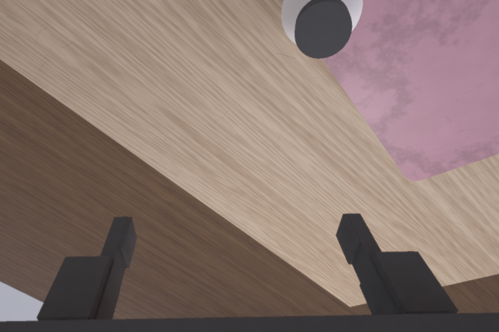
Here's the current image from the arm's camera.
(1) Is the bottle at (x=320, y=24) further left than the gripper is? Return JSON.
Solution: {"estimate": false}
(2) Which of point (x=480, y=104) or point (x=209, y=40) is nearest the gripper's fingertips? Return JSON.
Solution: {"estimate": "point (x=209, y=40)"}
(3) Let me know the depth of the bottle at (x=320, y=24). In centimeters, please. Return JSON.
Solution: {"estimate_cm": 16.3}
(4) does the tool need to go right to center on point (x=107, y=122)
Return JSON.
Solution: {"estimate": false}
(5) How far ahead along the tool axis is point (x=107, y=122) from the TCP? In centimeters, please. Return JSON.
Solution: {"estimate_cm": 29.1}
